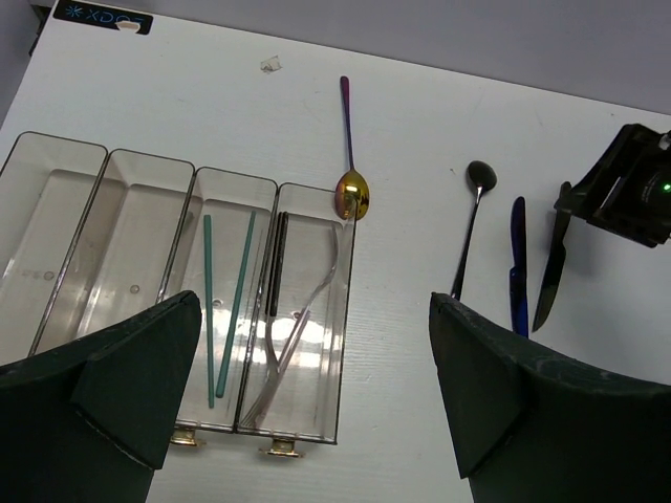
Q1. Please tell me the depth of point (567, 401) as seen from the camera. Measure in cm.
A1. The depth is 6.2 cm.

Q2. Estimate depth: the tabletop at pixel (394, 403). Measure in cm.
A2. The camera is 39.8 cm from the tabletop at pixel (394, 403).

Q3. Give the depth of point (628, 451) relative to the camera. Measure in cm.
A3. Depth: 5.4 cm.

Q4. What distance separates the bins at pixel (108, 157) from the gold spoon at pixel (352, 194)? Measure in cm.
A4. approx 24.4 cm

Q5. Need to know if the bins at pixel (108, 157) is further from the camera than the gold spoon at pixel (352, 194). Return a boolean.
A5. False

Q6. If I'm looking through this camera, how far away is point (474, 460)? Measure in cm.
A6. Approximately 10.2 cm.

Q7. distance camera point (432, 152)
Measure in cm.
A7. 51.8 cm or so.

